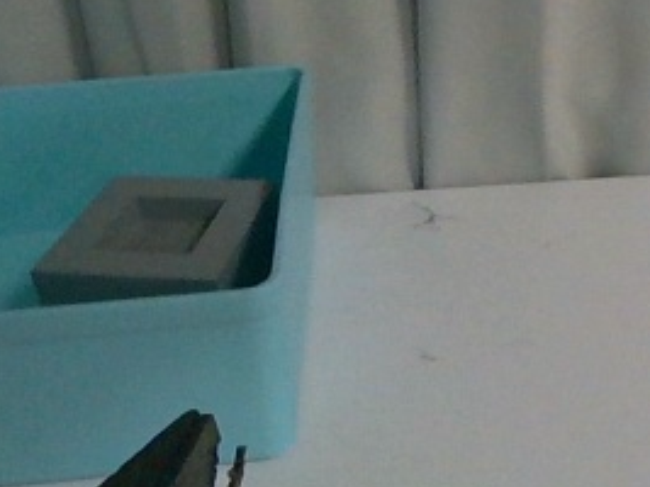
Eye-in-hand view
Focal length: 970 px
the depth at the boxed cube at (159, 234)?
A) 50 centimeters B) 24 centimeters
=> A)
Range to the point at (419, 188)?
A) 45 centimeters B) 67 centimeters C) 31 centimeters D) 99 centimeters
=> B)
Depth reading at the point at (398, 485)?
A) 44 centimeters B) 84 centimeters C) 159 centimeters
=> A)
